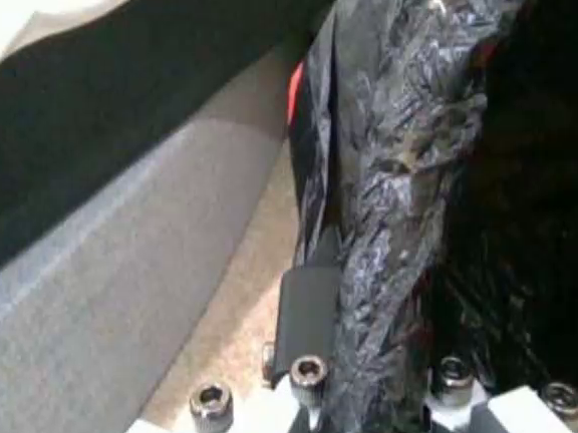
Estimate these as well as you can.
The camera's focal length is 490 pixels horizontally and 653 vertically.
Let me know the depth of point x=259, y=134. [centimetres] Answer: It's about 73.5 centimetres away.
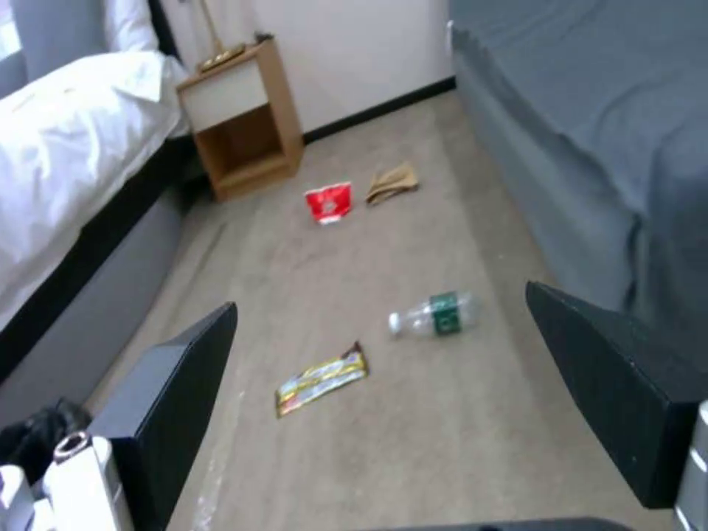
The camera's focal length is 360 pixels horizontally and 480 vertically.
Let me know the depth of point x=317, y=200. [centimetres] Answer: It's about 127.3 centimetres away.
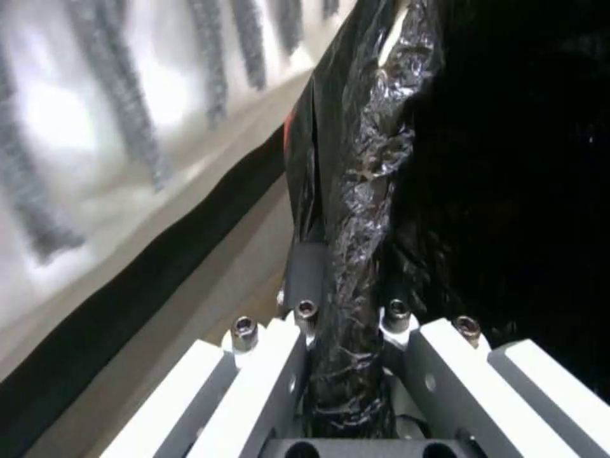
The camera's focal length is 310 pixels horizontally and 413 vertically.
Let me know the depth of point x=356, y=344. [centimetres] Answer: It's about 9.0 centimetres away.
